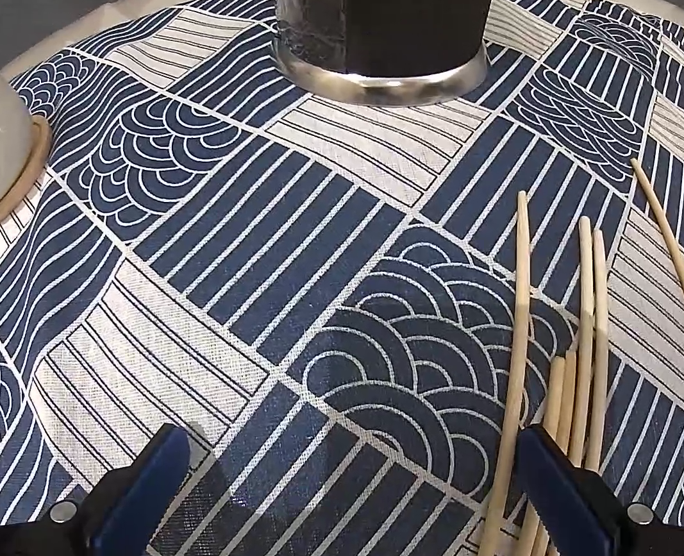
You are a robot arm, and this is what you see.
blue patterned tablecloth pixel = (223, 261)
